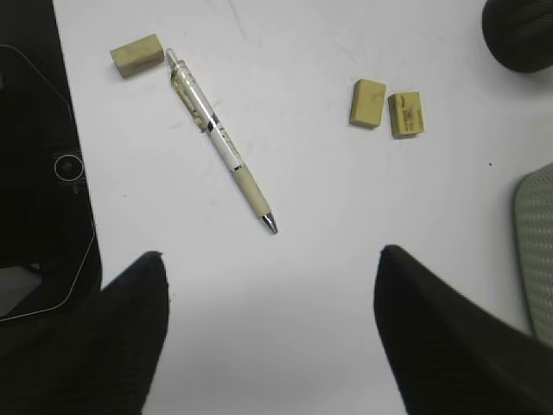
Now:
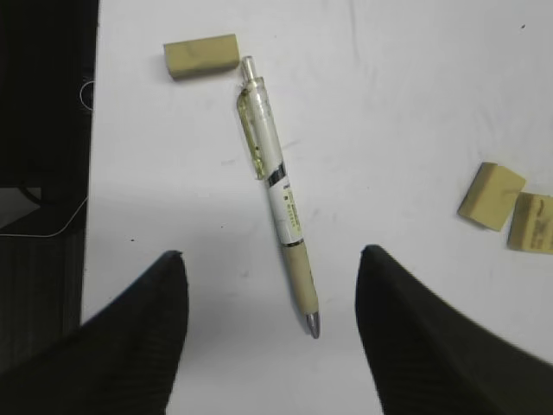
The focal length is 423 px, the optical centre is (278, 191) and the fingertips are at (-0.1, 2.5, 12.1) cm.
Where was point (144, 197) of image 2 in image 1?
[125, 162]
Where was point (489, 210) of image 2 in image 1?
[367, 112]
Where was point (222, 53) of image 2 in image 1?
[150, 47]
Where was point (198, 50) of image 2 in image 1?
[133, 49]
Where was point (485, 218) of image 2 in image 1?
[365, 118]
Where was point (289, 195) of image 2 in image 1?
[225, 134]
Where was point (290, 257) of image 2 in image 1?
[239, 177]
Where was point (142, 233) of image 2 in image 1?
[130, 189]
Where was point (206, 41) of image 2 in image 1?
[138, 43]
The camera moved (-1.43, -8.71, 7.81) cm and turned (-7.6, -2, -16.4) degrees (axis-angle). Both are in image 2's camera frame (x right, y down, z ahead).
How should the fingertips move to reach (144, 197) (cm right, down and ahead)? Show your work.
In image 1: (125, 162)
Lens distortion: small
With the camera's turn undone = (125, 162) rotated by (7.6, 2, 16.4) degrees = (160, 65)
Parallax in y = 65 − 197 = -132 px
Pixels from centre = 65 − 191 = -126 px
Depth = (focal length × move down − pixels from centre × move ahead) / parallax = (423 × (-8.71) − (-126) × 7.81) / (-132) = (-3684.33 − (-984.06)) / (-132) = -2700.27 / (-132) = 20.5 cm
Right of the camera = (x − centre x) × depth / focal length = (144 − 278) × 20.5 / 423 = -6.5 cm
Down from the camera = (y − centre y) × depth / focal length = (197 − 191) × 20.5 / 423 = 0.3 cm
From the fingertips = (right, down, depth) − fingertips = (-6.5, 0.3, 20.5) − (-0.1, 2.5, 12.1) = (-6.4, -2.2, 8.4) cm
Would the fingertips close on that exact spot? no
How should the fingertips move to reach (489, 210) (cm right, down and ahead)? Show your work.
In image 1: (367, 112)
Lens distortion: small
With the camera's turn undone = (367, 112) rotated by (7.6, 2, 16.4) degrees = (413, 84)
Parallax in y = 84 − 210 = -126 px
Pixels from centre = 84 − 191 = -107 px
Depth = (focal length × move down − pixels from centre × move ahead) / parallax = (423 × (-8.71) − (-107) × 7.81) / (-126) = (-3684.33 − (-835.67)) / (-126) = -2848.66 / (-126) = 22.6 cm
Right of the camera = (x − centre x) × depth / focal length = (489 − 278) × 22.6 / 423 = 11.3 cm
Down from the camera = (y − centre y) × depth / focal length = (210 − 191) × 22.6 / 423 = 1.0 cm
From the fingertips = (right, down, depth) − fingertips = (11.3, 1.0, 22.6) − (-0.1, 2.5, 12.1) = (11.4, -1.5, 10.5) cm
Would the fingertips close on that exact spot? no
